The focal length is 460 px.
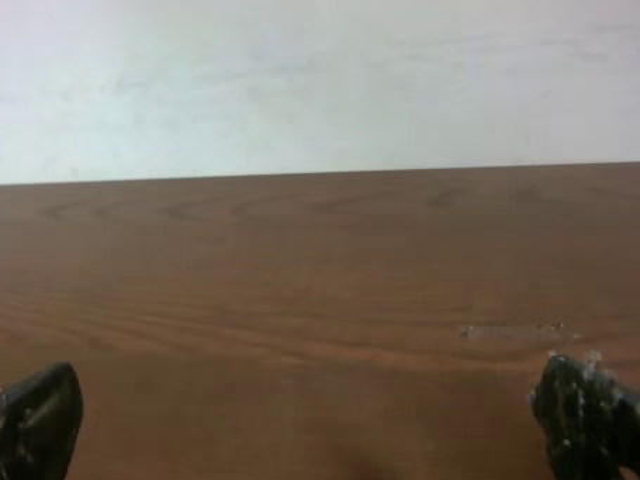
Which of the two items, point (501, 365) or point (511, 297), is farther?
point (511, 297)

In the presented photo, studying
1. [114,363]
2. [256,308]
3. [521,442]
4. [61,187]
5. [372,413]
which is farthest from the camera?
[61,187]

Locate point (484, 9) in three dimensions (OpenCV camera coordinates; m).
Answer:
(0.178, -0.251, 0.501)

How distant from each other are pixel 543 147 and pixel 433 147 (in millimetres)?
129

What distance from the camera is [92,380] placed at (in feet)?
1.12

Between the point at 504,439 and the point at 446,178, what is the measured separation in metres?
0.37

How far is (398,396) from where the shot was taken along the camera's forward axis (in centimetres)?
30.2

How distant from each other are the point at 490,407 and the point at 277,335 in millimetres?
161

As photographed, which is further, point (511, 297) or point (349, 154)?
point (349, 154)

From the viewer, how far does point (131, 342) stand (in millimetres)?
376

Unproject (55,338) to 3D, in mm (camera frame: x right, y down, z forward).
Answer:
(-234, 87, 391)

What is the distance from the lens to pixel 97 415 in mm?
312

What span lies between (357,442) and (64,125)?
64.6 centimetres

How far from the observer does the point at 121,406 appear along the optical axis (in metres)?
0.32

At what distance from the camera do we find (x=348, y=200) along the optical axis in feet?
1.82

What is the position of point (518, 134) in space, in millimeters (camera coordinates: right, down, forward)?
(240, -128, 563)

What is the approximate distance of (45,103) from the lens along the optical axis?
66.1 cm

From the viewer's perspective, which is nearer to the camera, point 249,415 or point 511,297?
point 249,415

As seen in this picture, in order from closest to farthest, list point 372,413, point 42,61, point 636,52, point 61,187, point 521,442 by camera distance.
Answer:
1. point 521,442
2. point 372,413
3. point 636,52
4. point 42,61
5. point 61,187

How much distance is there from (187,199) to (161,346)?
0.29 metres

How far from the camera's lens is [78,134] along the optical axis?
678mm

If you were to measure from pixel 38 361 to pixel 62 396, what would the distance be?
0.34 m

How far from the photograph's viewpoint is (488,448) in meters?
0.26
